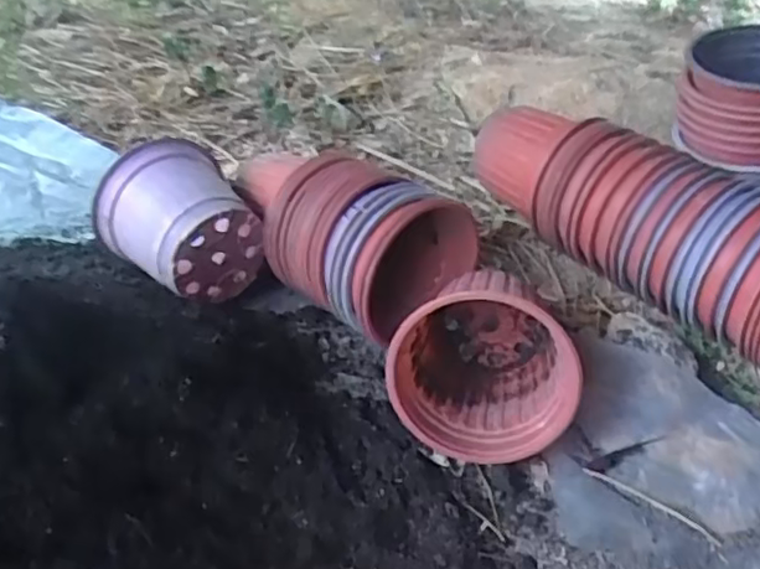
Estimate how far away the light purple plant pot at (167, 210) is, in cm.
88.6
